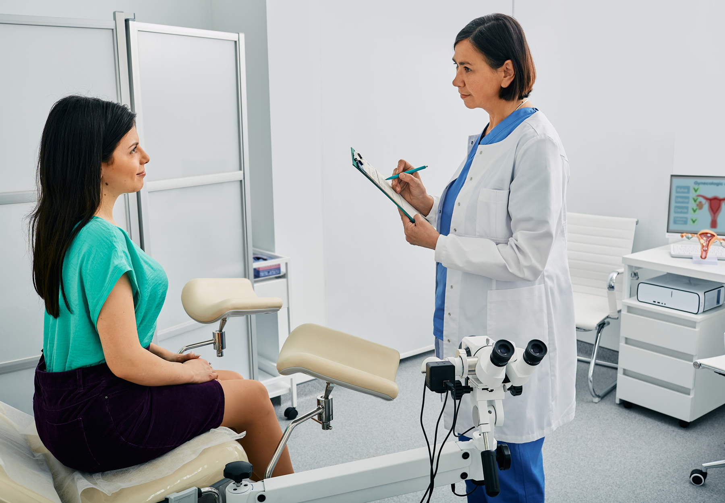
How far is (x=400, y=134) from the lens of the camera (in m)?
3.11

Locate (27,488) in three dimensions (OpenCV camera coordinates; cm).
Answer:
(-60, 43, 108)

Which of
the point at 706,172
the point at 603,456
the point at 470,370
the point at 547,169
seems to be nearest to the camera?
the point at 470,370

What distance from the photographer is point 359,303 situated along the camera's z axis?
3.12 m

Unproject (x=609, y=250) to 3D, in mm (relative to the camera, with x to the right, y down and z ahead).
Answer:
(1336, -3, 3248)

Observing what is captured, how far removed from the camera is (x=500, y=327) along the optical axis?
151 centimetres

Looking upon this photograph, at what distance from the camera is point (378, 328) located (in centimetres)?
321

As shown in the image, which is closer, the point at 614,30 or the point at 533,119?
the point at 533,119

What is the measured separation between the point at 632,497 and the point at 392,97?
205 cm

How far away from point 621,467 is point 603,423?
0.38 metres

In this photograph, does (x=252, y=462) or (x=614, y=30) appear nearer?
(x=252, y=462)

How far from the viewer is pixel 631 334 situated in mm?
2754

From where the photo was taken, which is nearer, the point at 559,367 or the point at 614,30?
the point at 559,367

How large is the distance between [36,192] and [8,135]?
188 mm

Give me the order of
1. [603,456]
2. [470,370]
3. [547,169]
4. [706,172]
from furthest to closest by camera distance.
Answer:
1. [706,172]
2. [603,456]
3. [547,169]
4. [470,370]

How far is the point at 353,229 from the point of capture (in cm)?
304

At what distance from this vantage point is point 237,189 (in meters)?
2.58

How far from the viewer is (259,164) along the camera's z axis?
2.93 metres

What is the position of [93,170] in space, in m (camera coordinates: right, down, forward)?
(-0.59, -0.18, 1.31)

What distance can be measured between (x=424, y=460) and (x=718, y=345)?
6.37 feet

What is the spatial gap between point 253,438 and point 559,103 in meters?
2.91

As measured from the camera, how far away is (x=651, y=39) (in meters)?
3.18

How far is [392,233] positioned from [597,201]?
1.27 metres
